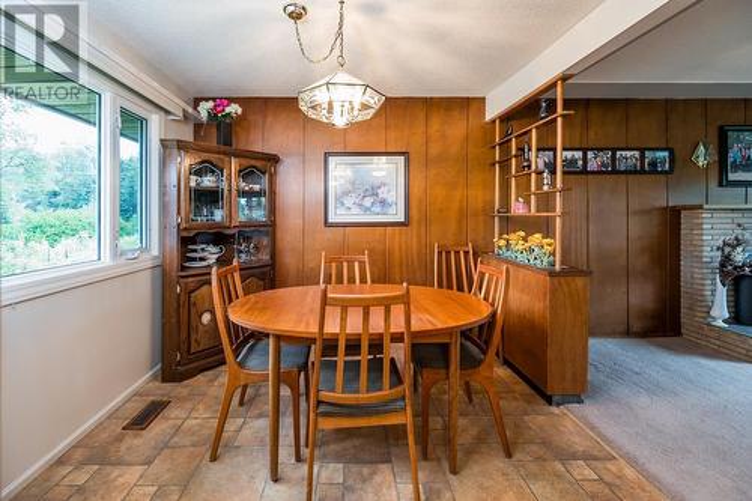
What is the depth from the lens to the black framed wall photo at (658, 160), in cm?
417.2
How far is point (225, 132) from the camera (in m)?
3.625
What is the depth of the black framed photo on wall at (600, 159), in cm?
415.6
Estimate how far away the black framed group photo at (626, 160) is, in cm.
416.4
